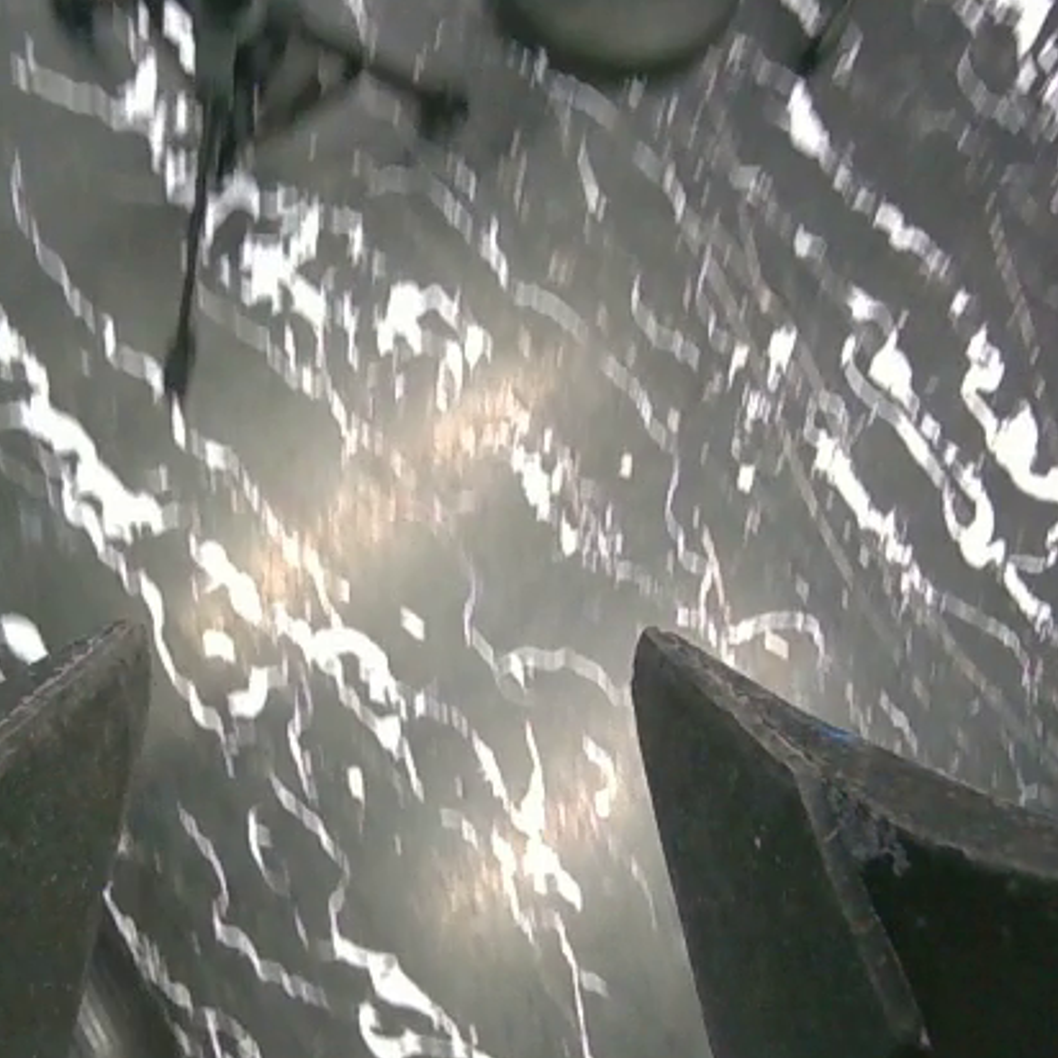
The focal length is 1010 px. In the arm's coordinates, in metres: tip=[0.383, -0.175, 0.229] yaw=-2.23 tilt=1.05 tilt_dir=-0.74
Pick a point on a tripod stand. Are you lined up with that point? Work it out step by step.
Tripod stand: pixel (263, 44)
Going straight down, the gripper lands at: (305, 680)
Gap right in the picture: about -0.022 m
Gap up in the picture: about 0.182 m
Picture right, in the arm's axes = (cos(yaw), sin(yaw)) = (cos(-2.23), sin(-2.23)) = (-0.612, -0.790)
Picture up, in the arm's axes = (-sin(yaw), cos(yaw)) = (0.790, -0.612)
Move = gap right * picture right + gap up * picture up = -0.022 * (-0.612, -0.790) + 0.182 * (0.790, -0.612) = (0.157, -0.094) m
New position = tip + move = (0.383, -0.175) + (0.157, -0.094) = (0.540, -0.269) m
Distance to move = sqrt(0.157^2 + (-0.094)^2) = 0.183 m
Lined up (within 0.02 m)? 0.183 >= 0.02, so no
